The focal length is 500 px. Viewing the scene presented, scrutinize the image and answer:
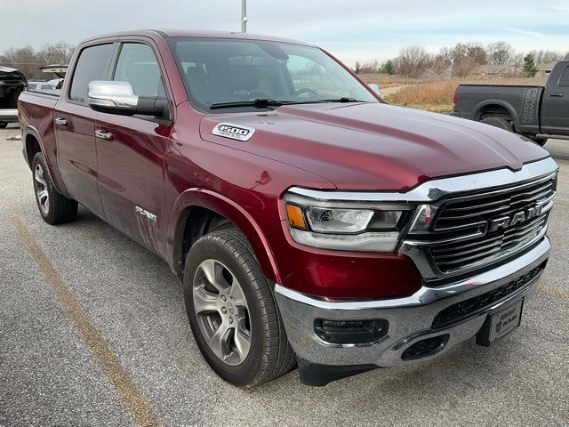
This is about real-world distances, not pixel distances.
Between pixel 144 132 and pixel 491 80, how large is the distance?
3473cm

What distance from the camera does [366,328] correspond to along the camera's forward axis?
2096 millimetres

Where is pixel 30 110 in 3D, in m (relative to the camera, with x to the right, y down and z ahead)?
(-2.80, -1.13, 5.52)

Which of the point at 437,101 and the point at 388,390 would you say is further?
the point at 437,101

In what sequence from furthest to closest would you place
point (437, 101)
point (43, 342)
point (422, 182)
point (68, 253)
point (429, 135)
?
point (437, 101) → point (68, 253) → point (43, 342) → point (429, 135) → point (422, 182)

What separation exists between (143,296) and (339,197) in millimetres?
2316

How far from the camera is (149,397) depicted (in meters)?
2.60

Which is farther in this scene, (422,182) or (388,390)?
(388,390)

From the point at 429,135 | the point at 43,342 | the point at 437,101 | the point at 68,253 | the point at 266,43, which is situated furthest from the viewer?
the point at 437,101

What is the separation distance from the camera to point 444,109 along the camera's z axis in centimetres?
2167

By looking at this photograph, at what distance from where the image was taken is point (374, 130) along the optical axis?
2.54m

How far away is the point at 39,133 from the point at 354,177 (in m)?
4.33

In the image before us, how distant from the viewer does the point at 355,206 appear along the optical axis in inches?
79.1

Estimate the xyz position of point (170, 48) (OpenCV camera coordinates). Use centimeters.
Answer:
(-74, -107, 326)

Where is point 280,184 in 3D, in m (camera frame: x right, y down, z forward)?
(-0.02, -0.13, 2.18)

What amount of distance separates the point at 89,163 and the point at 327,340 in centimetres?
279

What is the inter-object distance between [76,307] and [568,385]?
319 centimetres

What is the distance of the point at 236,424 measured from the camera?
7.89 ft

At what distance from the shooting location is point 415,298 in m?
2.06

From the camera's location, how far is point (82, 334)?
322 cm

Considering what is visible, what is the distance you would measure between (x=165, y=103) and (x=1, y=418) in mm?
1893

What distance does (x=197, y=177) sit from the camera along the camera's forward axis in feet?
8.70

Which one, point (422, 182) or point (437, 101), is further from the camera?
point (437, 101)
